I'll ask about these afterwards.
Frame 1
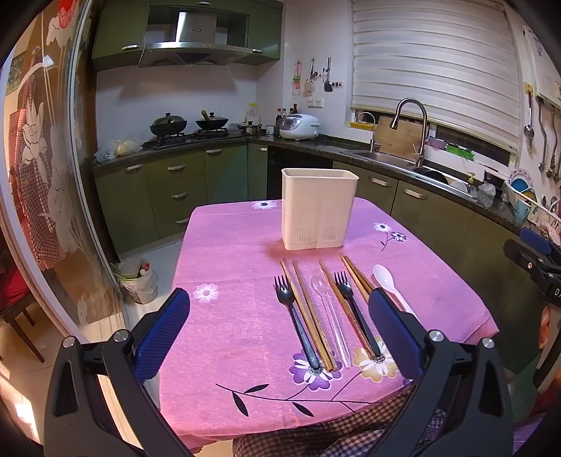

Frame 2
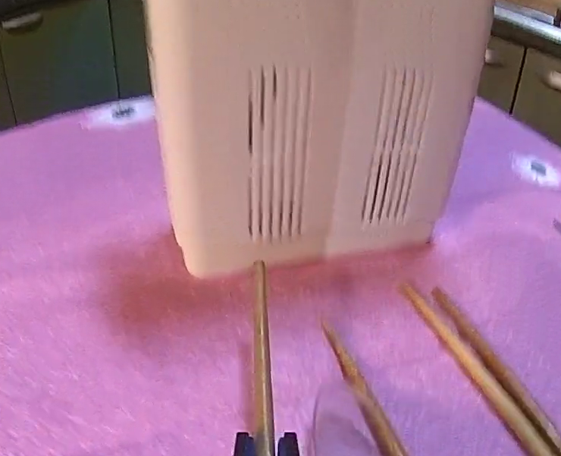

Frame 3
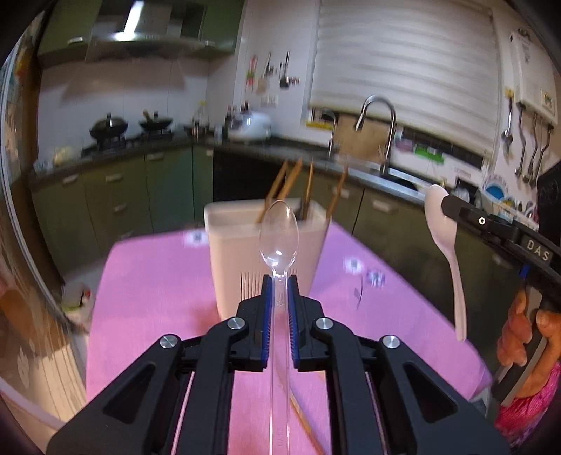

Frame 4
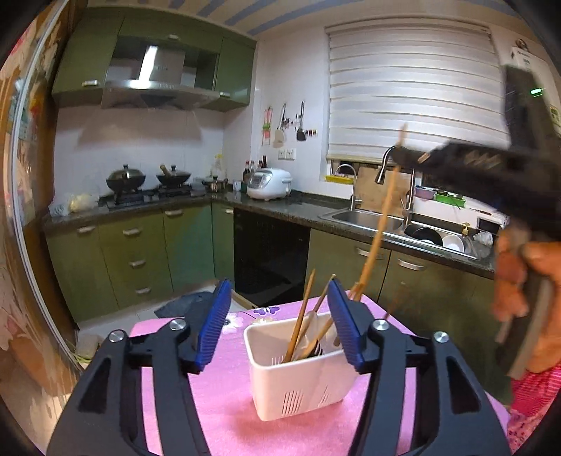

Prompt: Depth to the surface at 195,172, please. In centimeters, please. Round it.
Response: 198 cm

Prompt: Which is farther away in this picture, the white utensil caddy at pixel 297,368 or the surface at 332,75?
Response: the surface at 332,75

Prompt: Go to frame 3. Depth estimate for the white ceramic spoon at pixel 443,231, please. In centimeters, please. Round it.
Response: 15 cm

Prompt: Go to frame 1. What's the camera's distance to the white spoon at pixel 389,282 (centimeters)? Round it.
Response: 35 cm

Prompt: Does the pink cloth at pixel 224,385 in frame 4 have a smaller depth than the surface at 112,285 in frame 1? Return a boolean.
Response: true

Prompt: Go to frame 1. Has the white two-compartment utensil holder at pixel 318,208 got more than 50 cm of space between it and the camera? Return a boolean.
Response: false

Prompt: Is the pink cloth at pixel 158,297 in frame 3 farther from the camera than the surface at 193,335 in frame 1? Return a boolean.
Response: true

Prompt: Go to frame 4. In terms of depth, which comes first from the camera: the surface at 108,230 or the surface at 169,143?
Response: the surface at 108,230

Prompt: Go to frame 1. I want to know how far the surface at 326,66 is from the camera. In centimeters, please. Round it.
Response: 147 cm

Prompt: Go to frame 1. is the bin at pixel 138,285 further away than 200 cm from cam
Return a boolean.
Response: false

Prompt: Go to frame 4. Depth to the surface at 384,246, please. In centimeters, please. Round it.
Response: 80 cm

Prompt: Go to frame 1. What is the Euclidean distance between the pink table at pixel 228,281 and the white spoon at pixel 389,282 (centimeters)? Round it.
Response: 29 cm

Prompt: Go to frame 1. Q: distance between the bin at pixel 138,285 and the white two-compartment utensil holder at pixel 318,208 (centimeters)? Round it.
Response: 112 cm

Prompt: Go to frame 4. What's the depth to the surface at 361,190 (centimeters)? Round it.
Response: 134 cm

